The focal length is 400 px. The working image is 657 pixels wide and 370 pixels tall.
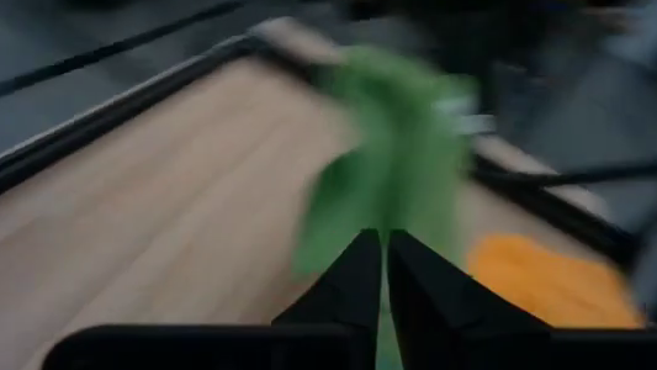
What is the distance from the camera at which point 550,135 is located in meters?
2.998

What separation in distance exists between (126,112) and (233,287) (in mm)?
255

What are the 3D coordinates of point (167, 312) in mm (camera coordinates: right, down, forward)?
(-137, 108, 347)

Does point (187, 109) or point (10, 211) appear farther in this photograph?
point (187, 109)

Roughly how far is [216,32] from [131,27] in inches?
17.65

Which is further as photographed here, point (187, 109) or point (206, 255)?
point (187, 109)

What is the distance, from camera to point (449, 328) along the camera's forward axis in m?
0.060

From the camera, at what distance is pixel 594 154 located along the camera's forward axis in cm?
303.5

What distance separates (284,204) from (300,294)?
118mm

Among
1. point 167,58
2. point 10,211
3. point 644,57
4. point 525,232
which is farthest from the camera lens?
point 644,57

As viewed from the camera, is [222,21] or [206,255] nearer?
[206,255]

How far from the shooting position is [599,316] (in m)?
0.520

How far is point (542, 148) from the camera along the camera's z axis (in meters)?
2.777

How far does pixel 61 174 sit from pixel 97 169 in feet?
0.104

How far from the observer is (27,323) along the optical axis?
308mm

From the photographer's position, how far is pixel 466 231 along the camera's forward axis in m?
0.562

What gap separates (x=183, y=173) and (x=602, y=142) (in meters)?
3.794

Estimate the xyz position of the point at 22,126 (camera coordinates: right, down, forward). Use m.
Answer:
(-1.079, -0.208, 1.465)

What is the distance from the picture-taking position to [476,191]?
640 mm

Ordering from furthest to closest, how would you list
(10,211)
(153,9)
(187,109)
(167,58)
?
(153,9) > (167,58) > (187,109) > (10,211)

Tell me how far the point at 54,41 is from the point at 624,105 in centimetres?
506.7

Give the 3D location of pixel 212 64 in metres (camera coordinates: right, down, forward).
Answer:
(-0.173, -0.181, 0.609)

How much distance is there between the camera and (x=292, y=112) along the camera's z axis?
0.614 m
